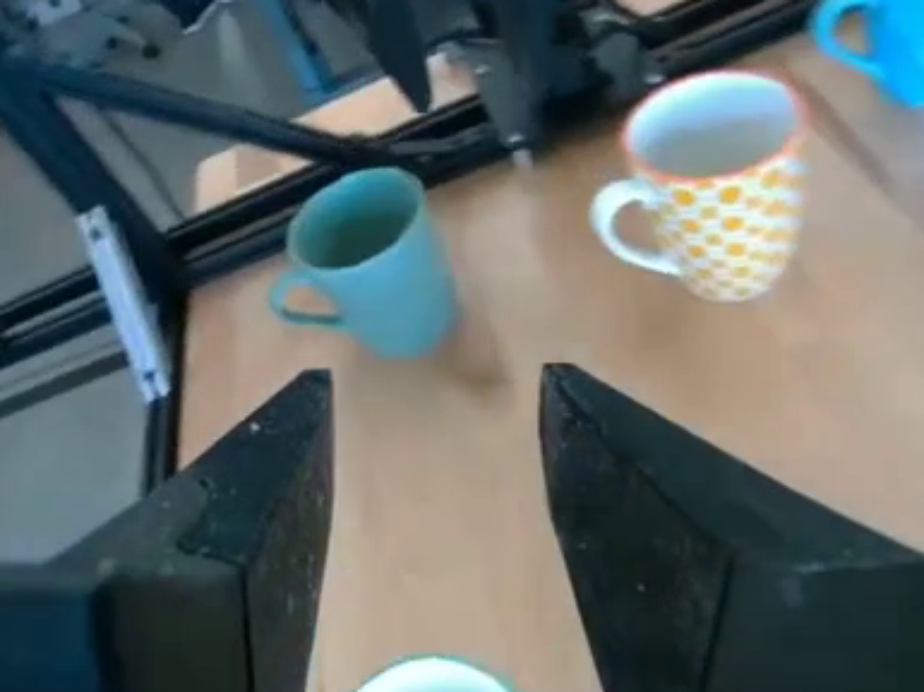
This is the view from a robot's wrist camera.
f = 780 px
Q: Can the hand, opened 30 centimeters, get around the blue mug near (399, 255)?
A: Yes
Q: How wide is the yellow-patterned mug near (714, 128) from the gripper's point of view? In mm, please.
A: 97 millimeters
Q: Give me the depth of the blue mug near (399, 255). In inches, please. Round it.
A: 18 inches
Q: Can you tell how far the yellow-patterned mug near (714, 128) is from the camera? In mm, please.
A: 416 millimeters
